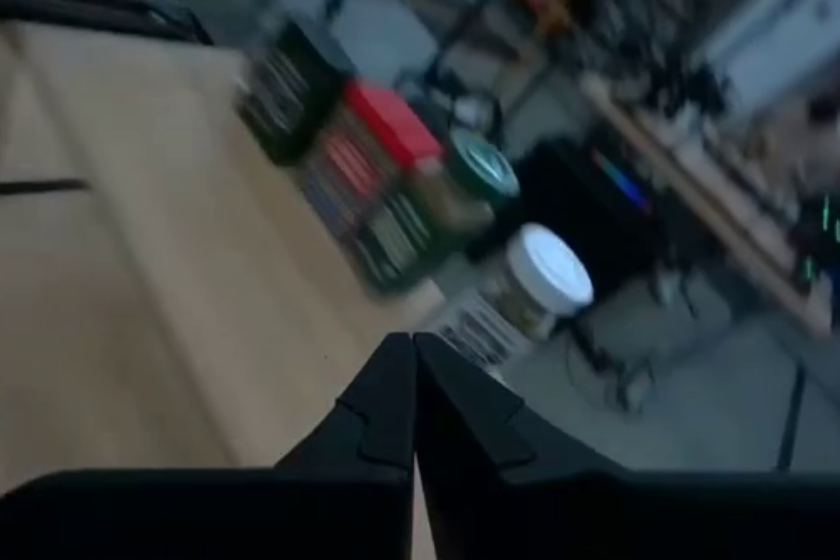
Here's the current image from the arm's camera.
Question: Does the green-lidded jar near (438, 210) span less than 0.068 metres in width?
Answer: yep

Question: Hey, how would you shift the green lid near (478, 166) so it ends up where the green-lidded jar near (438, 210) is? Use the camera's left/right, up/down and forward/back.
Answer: left by 0.020 metres, down by 0.022 metres and forward by 0.008 metres

